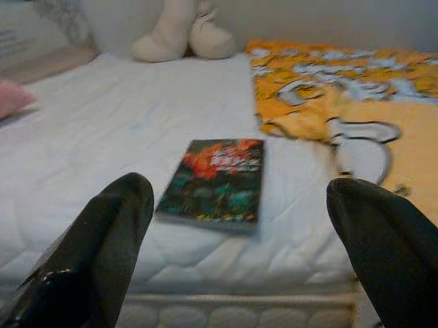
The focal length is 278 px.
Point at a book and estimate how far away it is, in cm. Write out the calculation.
Location: (215, 179)
Edges: (173, 176), (261, 188)
Span in the image = √((261 − 173)² + (188 − 176)²) = 89 px
Actual span ≈ 13.4 cm
Depth = focal length × actual span ÷ span in the image = 278 × 13.4 ÷ 89 = 41.9 cm
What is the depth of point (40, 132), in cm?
59.0
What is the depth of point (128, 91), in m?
0.836
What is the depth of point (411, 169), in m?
0.375
